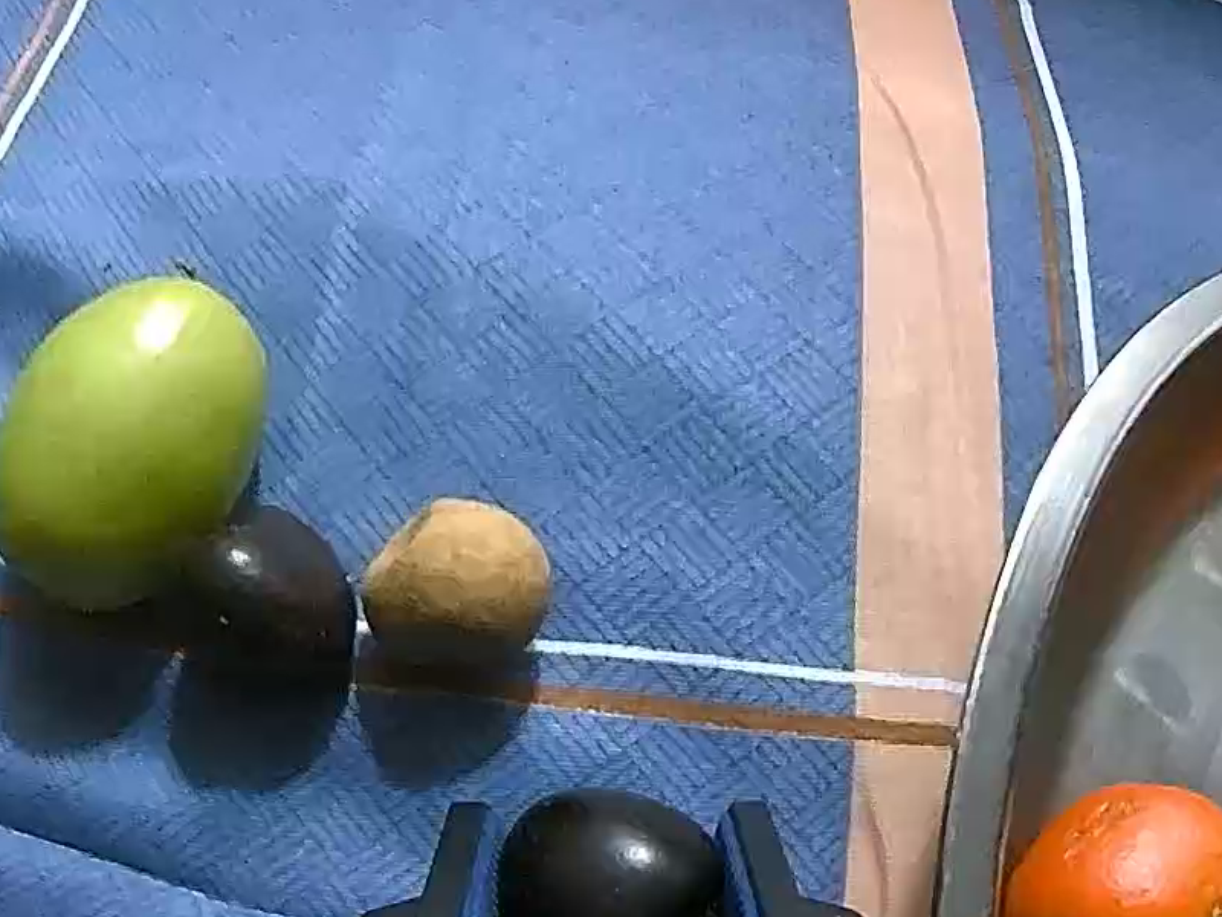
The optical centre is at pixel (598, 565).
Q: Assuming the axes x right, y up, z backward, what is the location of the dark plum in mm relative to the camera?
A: (-42, 0, -118)
